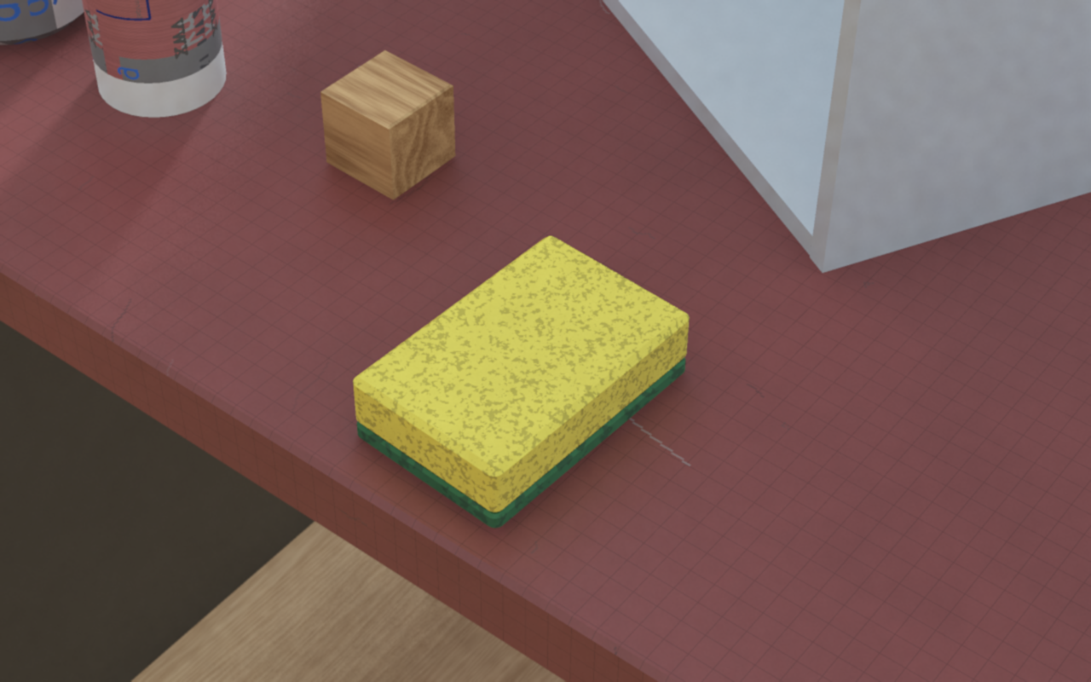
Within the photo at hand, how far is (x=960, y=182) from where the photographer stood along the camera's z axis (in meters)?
0.644

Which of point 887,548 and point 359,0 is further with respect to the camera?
point 359,0

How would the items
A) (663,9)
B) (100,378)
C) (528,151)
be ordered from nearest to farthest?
(100,378) < (528,151) < (663,9)

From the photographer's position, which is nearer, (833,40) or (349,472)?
(349,472)

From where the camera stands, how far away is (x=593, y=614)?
0.541m

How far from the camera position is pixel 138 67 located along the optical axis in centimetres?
68.8

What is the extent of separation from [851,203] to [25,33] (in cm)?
31.6

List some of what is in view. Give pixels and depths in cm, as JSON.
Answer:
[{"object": "sponge", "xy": [521, 379], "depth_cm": 57.2}]

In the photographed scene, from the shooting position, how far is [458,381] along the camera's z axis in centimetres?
57.1

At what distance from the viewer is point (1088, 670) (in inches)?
20.82

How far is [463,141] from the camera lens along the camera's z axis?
2.277 ft

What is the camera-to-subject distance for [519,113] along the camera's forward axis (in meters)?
0.706

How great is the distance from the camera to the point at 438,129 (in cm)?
67.1

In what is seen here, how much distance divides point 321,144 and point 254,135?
2.5cm

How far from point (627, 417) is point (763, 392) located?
1.75 inches

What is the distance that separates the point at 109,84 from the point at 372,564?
43.54 inches

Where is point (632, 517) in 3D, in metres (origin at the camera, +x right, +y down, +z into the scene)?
(0.025, 0.051, 0.567)

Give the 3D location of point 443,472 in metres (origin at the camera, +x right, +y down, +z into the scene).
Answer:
(-0.029, 0.038, 0.564)
